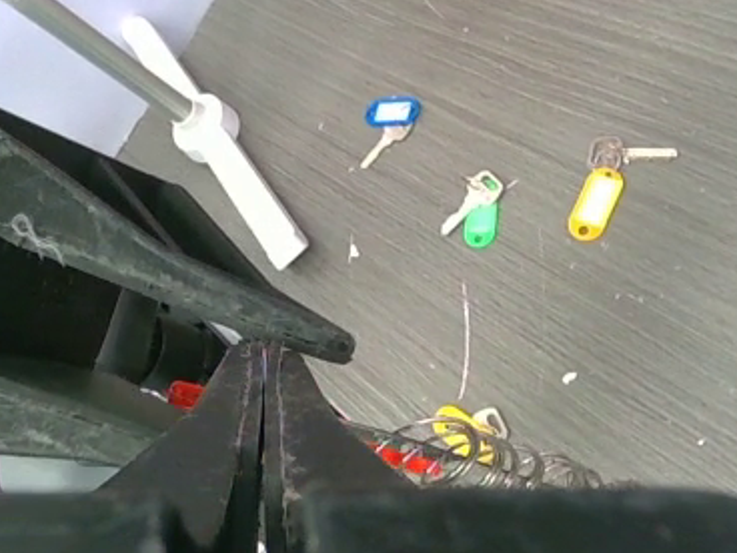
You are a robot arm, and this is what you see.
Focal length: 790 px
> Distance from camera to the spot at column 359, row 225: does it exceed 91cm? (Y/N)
N.
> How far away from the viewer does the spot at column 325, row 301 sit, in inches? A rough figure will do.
~24in.
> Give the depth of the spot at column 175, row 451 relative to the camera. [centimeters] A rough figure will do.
~9cm.
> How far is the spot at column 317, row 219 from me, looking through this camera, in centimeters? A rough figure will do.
~63cm.
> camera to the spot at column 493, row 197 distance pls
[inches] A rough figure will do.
~22in.
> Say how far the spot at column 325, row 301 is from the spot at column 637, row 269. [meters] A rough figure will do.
~0.23m.
